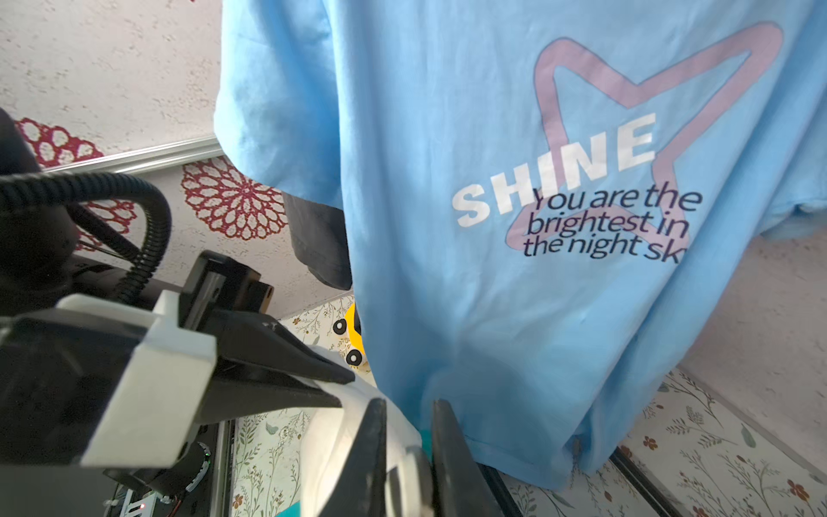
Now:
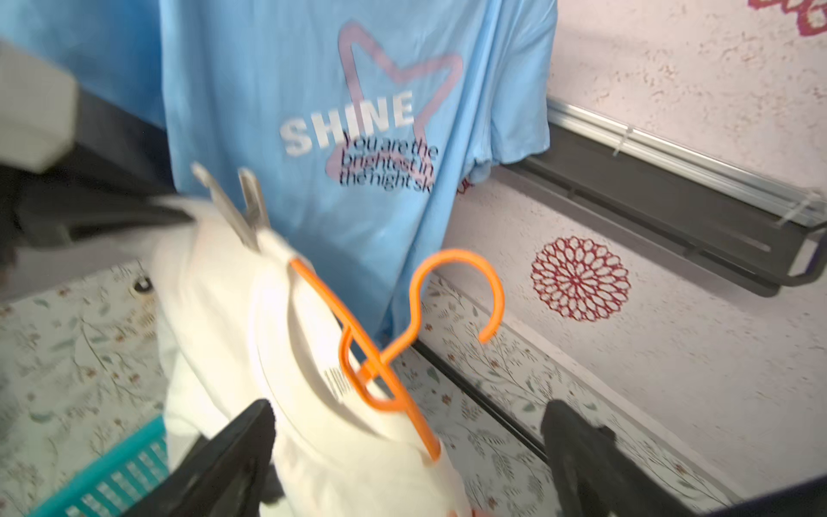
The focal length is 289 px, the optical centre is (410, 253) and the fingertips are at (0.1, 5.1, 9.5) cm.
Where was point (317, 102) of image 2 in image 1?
[500, 160]
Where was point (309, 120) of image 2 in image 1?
[488, 183]
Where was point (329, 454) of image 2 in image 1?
out of view
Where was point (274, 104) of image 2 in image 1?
[446, 173]
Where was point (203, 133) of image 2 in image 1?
[375, 222]
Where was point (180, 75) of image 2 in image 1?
[354, 165]
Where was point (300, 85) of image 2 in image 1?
[478, 144]
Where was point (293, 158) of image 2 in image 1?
[467, 230]
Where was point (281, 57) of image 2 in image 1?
[457, 115]
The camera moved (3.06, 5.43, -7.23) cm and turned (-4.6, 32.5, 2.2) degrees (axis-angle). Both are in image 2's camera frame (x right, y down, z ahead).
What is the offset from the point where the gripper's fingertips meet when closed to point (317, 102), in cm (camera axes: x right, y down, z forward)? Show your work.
Match in image 1: (500, 160)
Lens distortion: small, but non-square pixels can throw off triangulation
Estimated depth ≈ 27.1 cm
Right of the camera ≈ -8.7 cm
Down from the camera ≈ -13.2 cm
From the fingertips = (right, down, depth) - fingertips = (-8.7, -13.2, 27.1) - (0.1, 5.1, 9.5) = (-8.8, -18.3, 17.6) cm
Between the fingers? no
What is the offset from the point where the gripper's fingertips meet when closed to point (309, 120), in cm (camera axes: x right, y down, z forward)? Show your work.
Match in image 1: (488, 183)
Lens distortion: small, but non-square pixels can throw off triangulation
Estimated depth ≈ 27.7 cm
Right of the camera ≈ -9.6 cm
Down from the camera ≈ -11.9 cm
From the fingertips = (right, down, depth) - fingertips = (-9.6, -11.9, 27.7) - (0.1, 5.1, 9.5) = (-9.7, -17.0, 18.2) cm
Between the fingers? no
